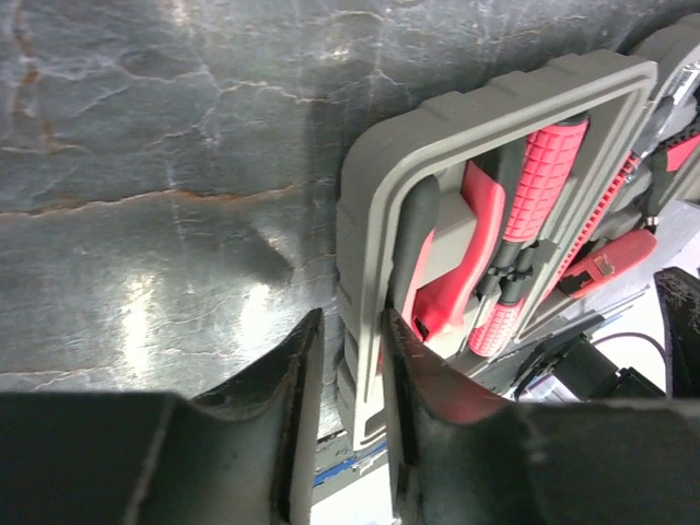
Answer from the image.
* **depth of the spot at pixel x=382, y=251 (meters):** 0.12
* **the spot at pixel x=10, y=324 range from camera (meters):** 0.10
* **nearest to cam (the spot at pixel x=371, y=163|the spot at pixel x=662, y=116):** spot at pixel x=371, y=163
